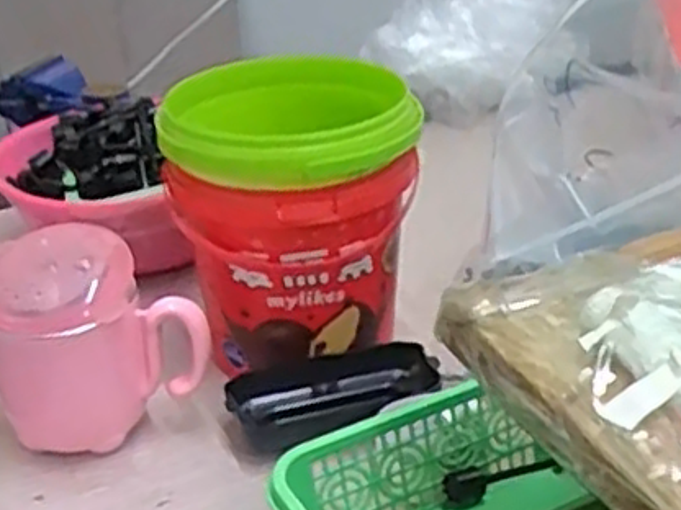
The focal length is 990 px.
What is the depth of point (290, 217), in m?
0.491
